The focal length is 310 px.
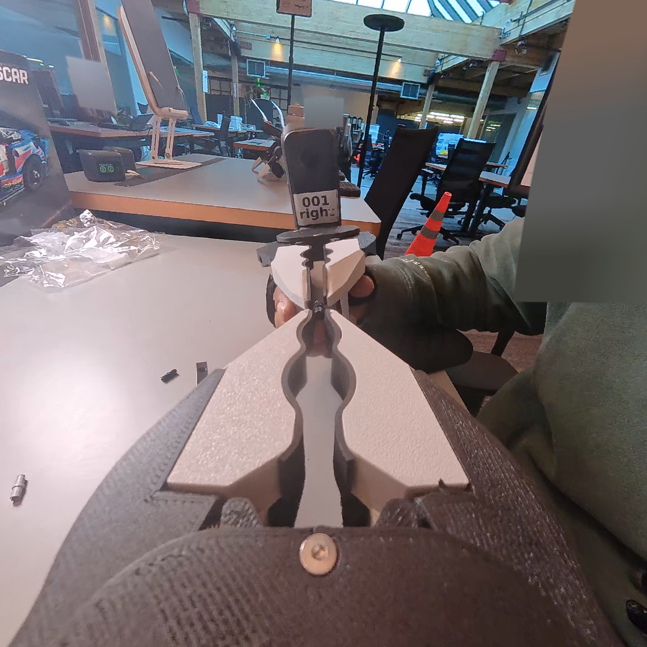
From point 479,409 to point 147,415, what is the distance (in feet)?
1.429

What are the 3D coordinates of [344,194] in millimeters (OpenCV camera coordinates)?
(64, -388, 960)

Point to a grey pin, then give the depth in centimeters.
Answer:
[18,488], 19.1 centimeters

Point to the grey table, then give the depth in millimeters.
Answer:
(71, 392), 270 millimeters

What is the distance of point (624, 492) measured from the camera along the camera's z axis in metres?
0.196

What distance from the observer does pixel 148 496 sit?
0.060 metres

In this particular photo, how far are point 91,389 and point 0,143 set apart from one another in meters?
0.448

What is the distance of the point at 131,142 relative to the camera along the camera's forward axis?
3.091m

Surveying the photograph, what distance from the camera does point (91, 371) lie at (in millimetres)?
295

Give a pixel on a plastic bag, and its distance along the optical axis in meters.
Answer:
(71,248), 0.494 meters

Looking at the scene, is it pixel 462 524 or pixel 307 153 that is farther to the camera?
pixel 307 153

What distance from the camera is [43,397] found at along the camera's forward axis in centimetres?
26.1

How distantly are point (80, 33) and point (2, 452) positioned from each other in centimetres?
596.9

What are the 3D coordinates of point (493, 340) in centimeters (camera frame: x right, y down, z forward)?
(104.7, 10.7, 191.8)

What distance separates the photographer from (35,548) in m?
0.168

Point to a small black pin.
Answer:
(317, 309)

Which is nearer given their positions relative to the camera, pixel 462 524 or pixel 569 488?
pixel 462 524

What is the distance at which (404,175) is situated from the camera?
43.62 inches

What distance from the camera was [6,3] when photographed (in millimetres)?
3567

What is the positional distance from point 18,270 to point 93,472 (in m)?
0.402

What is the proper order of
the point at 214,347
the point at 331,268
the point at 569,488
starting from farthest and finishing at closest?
the point at 214,347
the point at 569,488
the point at 331,268
